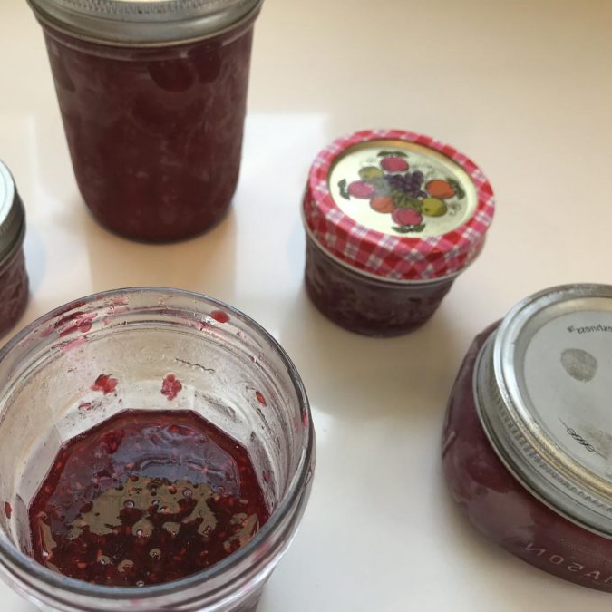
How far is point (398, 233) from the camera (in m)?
0.26
